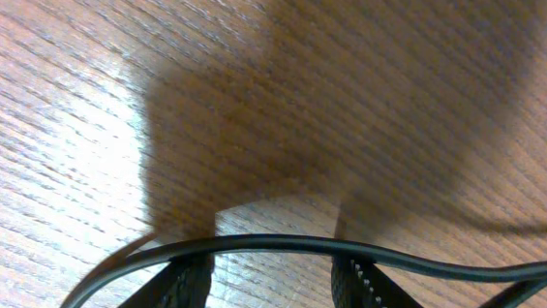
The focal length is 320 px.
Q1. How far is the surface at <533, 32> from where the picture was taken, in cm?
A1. 8.3 cm or so.

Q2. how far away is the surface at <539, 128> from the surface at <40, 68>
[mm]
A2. roughly 135 mm

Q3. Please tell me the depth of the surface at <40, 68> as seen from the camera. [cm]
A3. Somewhere near 7.3 cm.

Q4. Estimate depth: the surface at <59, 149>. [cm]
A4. Approximately 8.0 cm.

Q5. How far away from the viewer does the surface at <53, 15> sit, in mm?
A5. Approximately 69 mm.

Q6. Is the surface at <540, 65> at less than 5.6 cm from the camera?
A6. No

